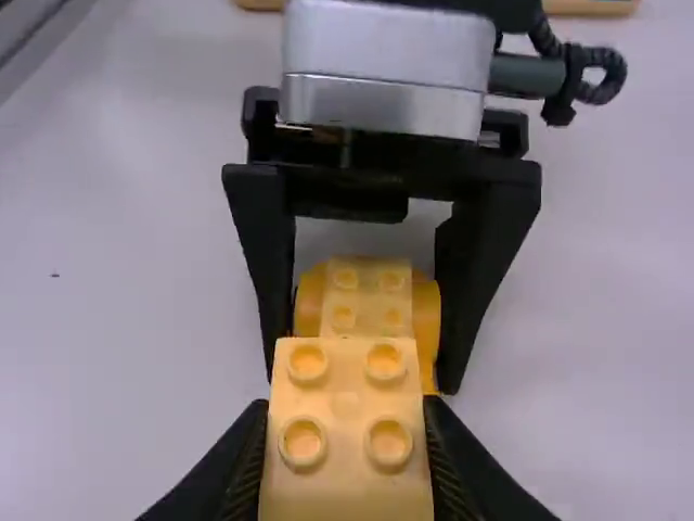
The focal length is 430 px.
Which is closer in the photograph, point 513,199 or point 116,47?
point 513,199

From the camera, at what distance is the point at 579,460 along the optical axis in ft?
0.516

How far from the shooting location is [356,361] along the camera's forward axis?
9.4 cm

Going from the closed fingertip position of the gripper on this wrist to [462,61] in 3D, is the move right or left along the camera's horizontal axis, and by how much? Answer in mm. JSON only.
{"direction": "right", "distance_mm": 21}

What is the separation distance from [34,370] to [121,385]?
0.131 ft

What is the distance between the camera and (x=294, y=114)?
8.3cm

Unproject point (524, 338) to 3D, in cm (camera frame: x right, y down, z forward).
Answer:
(7.8, 3.2, 18.8)

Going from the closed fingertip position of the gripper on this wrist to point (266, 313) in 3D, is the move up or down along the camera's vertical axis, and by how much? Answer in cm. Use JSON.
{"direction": "up", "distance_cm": 1.9}

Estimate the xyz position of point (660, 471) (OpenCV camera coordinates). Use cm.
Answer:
(11.5, 7.6, 15.5)

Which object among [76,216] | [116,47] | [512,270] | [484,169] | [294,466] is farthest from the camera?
[116,47]

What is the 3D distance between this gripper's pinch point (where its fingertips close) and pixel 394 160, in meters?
0.083

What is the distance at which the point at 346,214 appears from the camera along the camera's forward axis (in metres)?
0.182

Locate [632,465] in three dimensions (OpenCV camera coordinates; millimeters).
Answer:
(106, 74, 156)

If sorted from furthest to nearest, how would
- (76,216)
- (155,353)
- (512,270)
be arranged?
(76,216) > (512,270) > (155,353)

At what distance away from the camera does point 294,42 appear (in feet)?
0.260

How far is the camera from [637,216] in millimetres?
232

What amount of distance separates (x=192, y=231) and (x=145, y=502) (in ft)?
0.418

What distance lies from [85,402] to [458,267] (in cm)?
15.7

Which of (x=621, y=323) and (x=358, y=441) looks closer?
(x=358, y=441)

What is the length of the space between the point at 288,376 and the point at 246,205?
67mm

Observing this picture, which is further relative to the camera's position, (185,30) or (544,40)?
(185,30)

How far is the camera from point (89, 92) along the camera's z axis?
0.994 feet

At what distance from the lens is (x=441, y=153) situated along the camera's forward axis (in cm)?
14.0

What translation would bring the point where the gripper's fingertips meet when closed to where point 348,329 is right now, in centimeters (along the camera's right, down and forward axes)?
(-0.1, -1.3, 5.1)

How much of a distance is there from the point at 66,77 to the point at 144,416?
280mm

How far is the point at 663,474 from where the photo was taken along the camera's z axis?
154 mm

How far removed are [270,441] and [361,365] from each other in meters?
0.024
